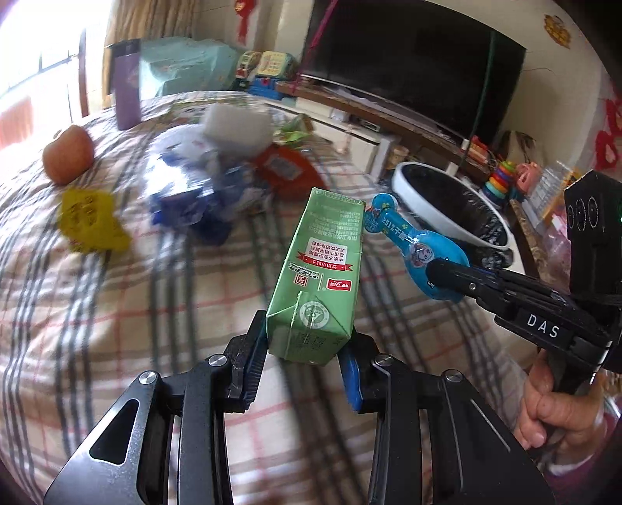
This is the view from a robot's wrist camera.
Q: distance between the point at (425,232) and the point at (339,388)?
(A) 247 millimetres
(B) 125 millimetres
(B) 125 millimetres

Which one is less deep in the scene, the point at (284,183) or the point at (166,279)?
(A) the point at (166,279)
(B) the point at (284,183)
(A) the point at (166,279)

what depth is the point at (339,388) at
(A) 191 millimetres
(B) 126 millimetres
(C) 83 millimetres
(B) 126 millimetres

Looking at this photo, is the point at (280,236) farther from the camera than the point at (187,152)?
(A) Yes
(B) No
(A) Yes

